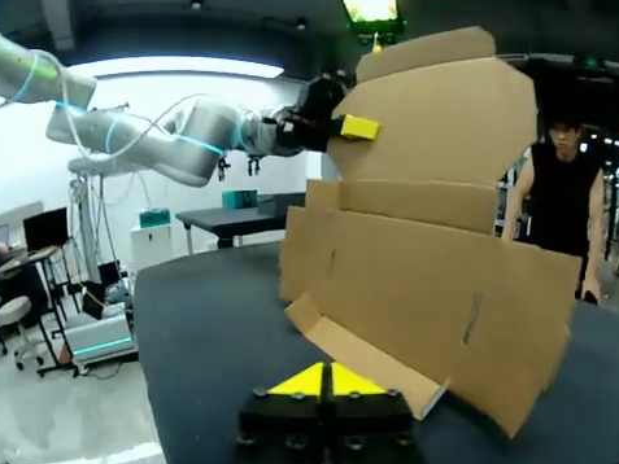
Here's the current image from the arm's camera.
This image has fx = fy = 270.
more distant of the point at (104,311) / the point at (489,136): The point at (104,311).
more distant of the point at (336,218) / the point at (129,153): The point at (129,153).
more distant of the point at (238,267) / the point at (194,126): The point at (238,267).
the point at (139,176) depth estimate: 97 inches.
